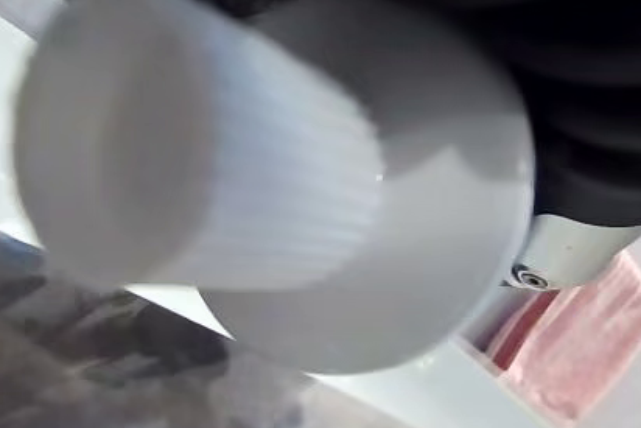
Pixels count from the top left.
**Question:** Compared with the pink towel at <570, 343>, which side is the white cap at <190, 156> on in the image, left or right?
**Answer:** left

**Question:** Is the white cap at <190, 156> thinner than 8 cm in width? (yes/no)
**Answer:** yes

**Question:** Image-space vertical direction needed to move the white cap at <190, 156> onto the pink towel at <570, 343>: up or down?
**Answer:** down

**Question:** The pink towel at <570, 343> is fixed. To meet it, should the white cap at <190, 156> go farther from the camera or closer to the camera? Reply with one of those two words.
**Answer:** farther

